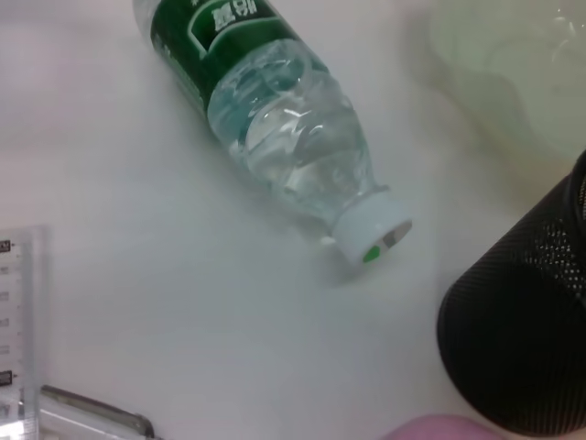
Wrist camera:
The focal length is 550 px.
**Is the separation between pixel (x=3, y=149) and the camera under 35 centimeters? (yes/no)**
Yes

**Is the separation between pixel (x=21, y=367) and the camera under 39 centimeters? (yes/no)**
Yes

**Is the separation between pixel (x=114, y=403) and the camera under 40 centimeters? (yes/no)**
Yes

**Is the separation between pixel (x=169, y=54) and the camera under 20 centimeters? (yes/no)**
No

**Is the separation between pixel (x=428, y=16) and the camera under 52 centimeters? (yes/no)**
Yes

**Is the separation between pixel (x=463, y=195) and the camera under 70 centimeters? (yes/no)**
Yes

